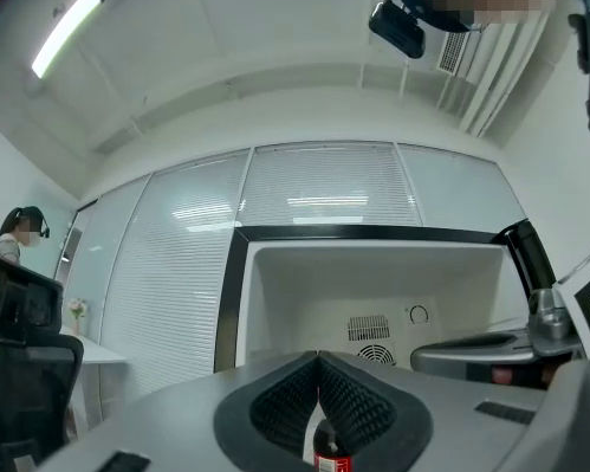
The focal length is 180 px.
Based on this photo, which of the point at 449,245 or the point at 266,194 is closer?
the point at 449,245

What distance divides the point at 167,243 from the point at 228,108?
1.723 m

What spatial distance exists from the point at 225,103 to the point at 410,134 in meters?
2.119

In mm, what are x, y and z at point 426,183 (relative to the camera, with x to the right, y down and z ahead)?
(840, -367, 984)

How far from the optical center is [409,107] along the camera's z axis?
4.746ft

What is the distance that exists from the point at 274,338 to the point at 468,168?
5.701ft

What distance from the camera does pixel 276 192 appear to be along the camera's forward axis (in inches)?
44.02

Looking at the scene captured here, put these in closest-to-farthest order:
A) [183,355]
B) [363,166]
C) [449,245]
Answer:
[449,245], [183,355], [363,166]

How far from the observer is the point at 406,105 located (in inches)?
57.43

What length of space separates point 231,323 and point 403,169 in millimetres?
1319

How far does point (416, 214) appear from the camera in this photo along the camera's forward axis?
894 millimetres

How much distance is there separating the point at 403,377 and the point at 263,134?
171.5 centimetres

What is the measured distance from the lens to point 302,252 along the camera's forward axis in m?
0.191

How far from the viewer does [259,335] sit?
0.173m

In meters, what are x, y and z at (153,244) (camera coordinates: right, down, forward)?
(-1.016, 0.031, 1.127)

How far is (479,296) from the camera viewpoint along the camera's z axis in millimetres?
200

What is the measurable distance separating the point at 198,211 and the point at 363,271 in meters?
1.230

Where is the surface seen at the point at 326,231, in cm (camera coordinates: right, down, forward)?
(3.4, -0.6, 19.3)

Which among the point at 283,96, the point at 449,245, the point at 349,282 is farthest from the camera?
the point at 283,96

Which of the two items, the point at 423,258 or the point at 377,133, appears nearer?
the point at 423,258

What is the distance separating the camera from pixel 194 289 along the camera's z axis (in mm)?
911

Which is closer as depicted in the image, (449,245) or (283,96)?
(449,245)

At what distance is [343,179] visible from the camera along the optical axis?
42.84 inches
